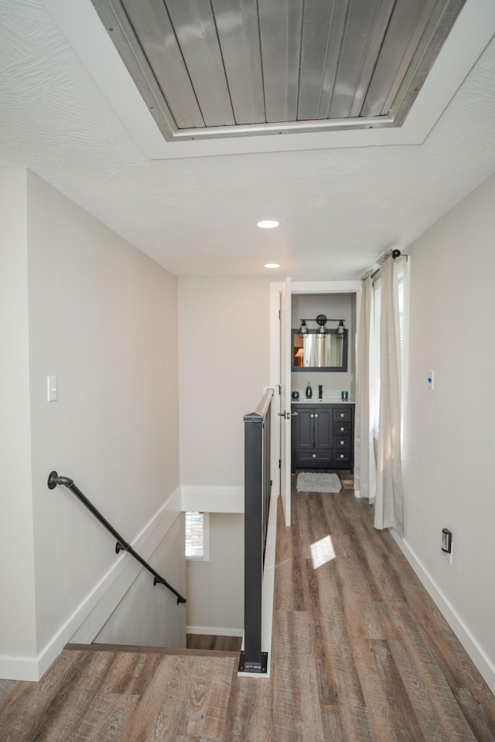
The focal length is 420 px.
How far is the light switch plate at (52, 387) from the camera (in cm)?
212.9
